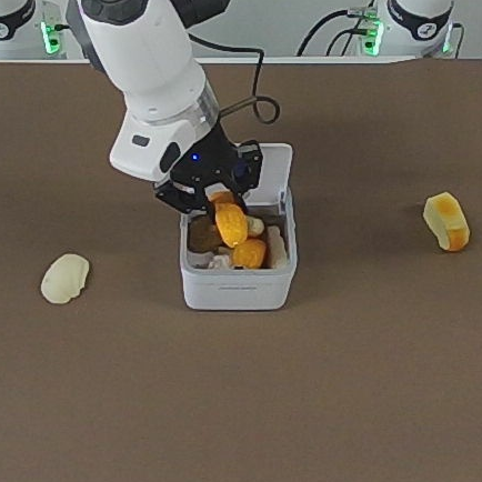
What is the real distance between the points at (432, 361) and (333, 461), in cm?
19.6
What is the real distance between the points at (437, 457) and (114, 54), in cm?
62.1
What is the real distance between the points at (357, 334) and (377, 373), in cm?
6.0
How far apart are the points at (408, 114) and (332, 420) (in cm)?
55.5
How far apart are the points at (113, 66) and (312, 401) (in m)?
0.51
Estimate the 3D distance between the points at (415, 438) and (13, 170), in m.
0.71
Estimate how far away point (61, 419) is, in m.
0.86
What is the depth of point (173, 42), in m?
0.64
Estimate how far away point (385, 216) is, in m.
1.05
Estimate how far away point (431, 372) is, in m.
0.91
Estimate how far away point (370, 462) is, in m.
0.84
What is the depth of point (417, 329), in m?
0.94
